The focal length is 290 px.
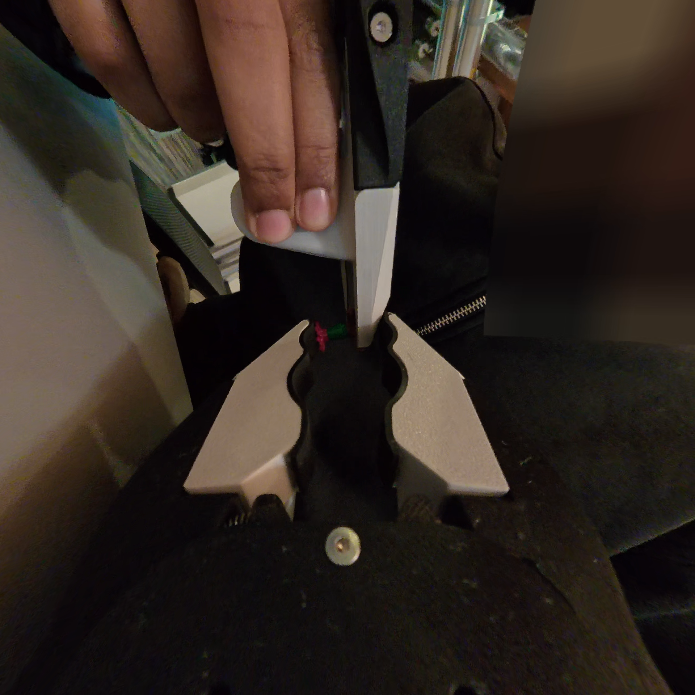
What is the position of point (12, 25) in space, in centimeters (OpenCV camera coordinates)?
(-11.6, -11.2, 10.1)

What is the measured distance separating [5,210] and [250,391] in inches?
4.39

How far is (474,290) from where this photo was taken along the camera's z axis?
19.1 centimetres

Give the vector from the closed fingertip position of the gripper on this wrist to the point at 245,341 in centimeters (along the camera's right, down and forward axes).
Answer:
(-8.6, 0.9, 9.2)

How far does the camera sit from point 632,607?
0.519 feet

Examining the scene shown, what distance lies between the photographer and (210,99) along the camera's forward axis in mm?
98

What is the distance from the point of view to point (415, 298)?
0.195 m

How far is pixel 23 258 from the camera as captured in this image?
0.334 ft

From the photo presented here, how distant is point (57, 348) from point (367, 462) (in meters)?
0.155

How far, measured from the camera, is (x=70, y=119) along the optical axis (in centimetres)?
17.4

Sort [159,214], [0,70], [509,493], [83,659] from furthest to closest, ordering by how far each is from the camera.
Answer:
[159,214] → [0,70] → [509,493] → [83,659]

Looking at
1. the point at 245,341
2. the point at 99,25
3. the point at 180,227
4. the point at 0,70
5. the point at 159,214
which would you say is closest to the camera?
the point at 99,25

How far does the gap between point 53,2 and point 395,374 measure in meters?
0.146

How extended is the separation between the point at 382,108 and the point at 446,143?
0.539ft

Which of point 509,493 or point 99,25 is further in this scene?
point 99,25

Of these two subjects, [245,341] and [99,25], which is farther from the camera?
[245,341]

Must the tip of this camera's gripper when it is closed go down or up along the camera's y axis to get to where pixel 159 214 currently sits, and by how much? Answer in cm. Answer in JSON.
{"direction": "up", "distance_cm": 12.5}

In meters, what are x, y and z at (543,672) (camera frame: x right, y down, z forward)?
(0.026, 0.042, 0.038)

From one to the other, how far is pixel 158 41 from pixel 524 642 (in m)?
0.158

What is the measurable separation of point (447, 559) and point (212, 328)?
25.8 centimetres

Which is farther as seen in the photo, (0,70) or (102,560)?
(0,70)

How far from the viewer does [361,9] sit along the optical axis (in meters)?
0.071

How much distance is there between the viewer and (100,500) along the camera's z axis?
0.089 m

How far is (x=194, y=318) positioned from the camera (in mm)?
283

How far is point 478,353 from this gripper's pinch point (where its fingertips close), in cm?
10.7

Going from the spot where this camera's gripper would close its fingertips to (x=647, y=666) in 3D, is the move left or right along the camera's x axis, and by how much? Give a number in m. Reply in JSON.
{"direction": "right", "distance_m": 0.043}

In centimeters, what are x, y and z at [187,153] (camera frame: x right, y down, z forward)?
(-193.6, -234.8, 353.2)
